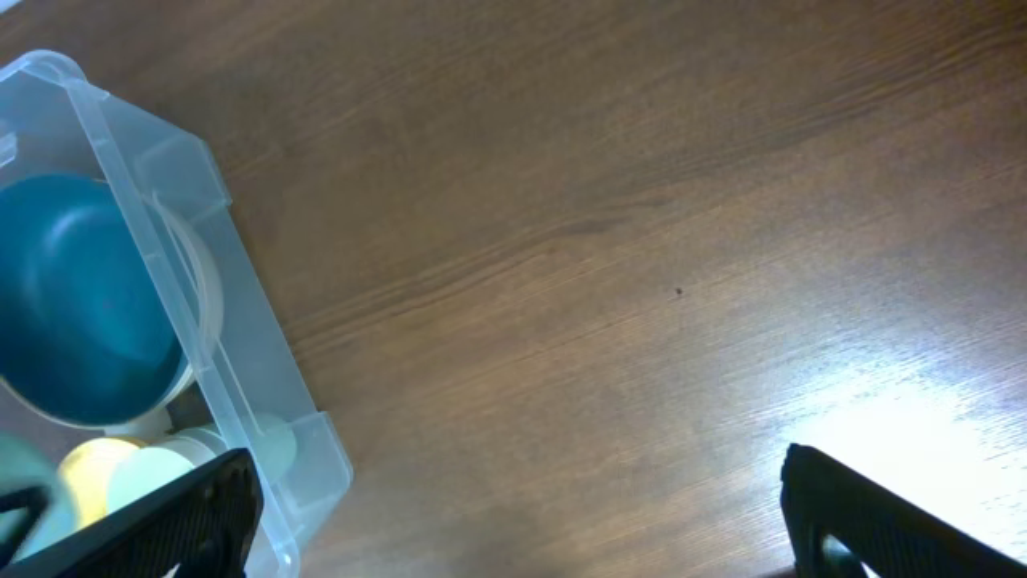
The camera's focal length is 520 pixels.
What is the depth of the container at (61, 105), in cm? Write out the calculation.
Physical span ~ 37.6 cm
Opposite edges: (31, 54), (327, 517)
Apparent span = sqrt((327 - 31)**2 + (517 - 54)**2) = 550 px
Depth = focal length * physical span / apparent span = 520 * 37.6 / 550 = 35.5 cm
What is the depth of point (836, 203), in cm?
39.6
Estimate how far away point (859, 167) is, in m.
0.393
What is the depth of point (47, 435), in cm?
50.5
